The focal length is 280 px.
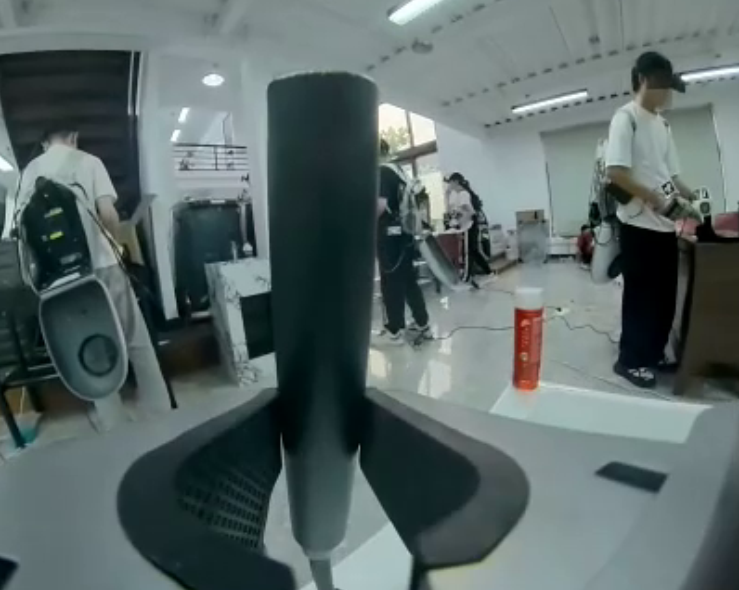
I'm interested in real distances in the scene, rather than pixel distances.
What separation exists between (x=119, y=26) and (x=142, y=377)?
11.007ft

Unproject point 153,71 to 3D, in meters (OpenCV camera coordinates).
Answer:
(-2.438, -2.537, 2.000)

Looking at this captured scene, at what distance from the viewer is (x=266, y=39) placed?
8.382 feet

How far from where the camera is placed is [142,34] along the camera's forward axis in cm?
150.6

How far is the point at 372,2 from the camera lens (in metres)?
2.316

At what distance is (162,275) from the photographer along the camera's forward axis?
2534 mm

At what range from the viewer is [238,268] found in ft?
7.366

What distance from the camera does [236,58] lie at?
239.1 centimetres

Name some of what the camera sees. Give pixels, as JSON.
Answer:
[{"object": "dark handle", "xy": [324, 321]}]

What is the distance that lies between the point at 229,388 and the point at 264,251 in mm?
1551

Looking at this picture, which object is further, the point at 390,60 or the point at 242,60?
the point at 390,60

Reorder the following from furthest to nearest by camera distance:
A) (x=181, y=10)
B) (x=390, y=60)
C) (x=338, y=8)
(x=390, y=60)
(x=338, y=8)
(x=181, y=10)

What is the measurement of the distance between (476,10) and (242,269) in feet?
14.420

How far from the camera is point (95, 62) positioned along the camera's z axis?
1597mm

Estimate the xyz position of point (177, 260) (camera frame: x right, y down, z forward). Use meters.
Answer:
(-2.187, -0.339, 2.741)

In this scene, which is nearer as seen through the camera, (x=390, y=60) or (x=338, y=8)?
(x=338, y=8)

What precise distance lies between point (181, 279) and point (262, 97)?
2.414m

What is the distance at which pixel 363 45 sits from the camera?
319.1 cm
